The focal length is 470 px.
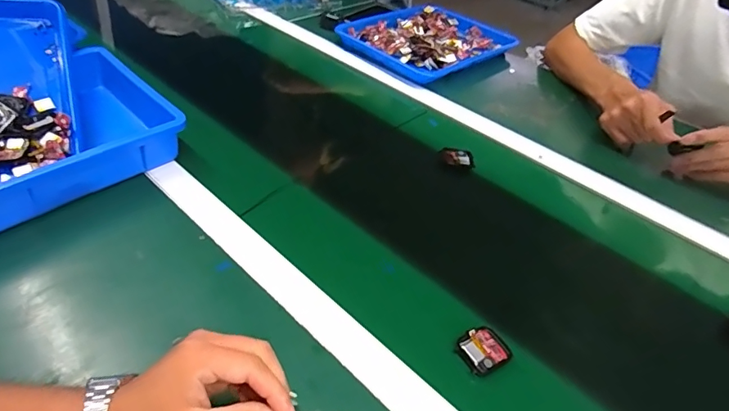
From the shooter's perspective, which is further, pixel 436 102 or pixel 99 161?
pixel 436 102

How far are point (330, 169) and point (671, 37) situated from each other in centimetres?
90.8

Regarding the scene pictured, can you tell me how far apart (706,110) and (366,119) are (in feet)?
2.54

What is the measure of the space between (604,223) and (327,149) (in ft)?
2.51

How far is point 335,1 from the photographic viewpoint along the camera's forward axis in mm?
1029

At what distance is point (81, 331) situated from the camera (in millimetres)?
392

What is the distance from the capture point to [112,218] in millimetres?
490

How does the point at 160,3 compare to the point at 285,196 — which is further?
the point at 160,3

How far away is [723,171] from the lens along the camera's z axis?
0.67 meters

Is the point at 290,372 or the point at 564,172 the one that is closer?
the point at 290,372

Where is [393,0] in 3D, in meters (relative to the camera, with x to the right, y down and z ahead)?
(0.066, -0.491, 1.094)

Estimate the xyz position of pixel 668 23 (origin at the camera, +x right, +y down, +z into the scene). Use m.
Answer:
(0.501, -0.306, 0.818)

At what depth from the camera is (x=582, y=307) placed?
2.853 feet

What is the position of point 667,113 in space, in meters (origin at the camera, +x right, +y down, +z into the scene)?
(0.406, -0.128, 0.676)

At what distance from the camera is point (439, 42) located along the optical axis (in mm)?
914

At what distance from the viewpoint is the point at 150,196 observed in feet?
1.70

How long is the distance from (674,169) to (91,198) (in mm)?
763

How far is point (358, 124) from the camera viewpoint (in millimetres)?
1387

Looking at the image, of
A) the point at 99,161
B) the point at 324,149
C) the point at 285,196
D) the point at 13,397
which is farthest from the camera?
the point at 324,149

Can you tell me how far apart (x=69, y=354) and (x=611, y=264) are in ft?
2.63

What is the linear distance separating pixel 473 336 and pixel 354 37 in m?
0.61

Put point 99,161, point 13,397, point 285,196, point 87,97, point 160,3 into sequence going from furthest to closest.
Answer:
1. point 160,3
2. point 87,97
3. point 285,196
4. point 99,161
5. point 13,397

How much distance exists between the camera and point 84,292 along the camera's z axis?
0.42 m
